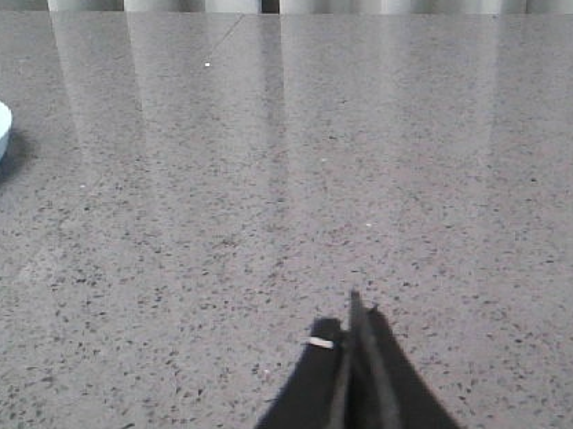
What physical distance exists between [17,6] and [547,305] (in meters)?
0.729

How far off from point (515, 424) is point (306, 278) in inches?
4.18

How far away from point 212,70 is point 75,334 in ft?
1.102

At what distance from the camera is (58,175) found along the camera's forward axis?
39.0 centimetres

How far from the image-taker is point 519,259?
29.1cm

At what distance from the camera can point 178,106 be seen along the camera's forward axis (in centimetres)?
48.3

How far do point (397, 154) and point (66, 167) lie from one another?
19.0 centimetres

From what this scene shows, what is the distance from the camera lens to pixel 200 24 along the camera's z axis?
0.705 metres

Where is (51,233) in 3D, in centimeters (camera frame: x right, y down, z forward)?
(-11.0, 0.8, 33.3)

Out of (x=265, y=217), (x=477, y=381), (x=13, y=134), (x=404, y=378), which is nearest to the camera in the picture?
(x=404, y=378)

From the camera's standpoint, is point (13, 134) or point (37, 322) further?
point (13, 134)

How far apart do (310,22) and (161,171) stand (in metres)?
0.370

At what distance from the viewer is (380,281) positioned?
283mm

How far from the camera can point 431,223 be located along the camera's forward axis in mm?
323

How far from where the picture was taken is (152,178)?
0.382 metres

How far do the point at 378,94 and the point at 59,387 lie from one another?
0.325 meters

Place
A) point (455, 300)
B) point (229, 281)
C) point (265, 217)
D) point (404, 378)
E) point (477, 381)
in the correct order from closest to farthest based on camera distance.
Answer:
point (404, 378) → point (477, 381) → point (455, 300) → point (229, 281) → point (265, 217)

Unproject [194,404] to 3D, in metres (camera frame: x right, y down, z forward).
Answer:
(-0.029, 0.062, 0.228)

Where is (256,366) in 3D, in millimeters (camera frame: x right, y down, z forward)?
(-10, 53, 242)

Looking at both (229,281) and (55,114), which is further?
(55,114)

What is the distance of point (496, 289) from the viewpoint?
0.273m

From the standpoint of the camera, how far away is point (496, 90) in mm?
492

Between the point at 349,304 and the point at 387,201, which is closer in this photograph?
the point at 349,304
